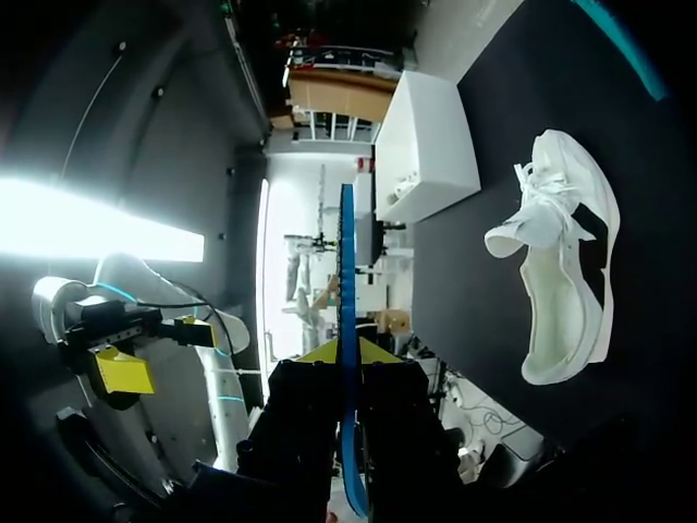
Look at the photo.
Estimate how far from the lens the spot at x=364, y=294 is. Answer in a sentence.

I'd estimate 378 cm.

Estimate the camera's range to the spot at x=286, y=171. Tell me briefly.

Roughly 473 cm from the viewpoint.

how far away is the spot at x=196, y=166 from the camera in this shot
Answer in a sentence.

It's 293 cm away.

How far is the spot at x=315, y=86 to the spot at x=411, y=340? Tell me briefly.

Somewhere around 349 cm.

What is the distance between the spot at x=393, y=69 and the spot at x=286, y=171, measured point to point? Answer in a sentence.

I get 315 cm.

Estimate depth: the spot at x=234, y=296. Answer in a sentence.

It's roughly 443 cm from the lens.

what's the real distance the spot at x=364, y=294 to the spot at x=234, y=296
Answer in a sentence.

That's roughly 277 cm.

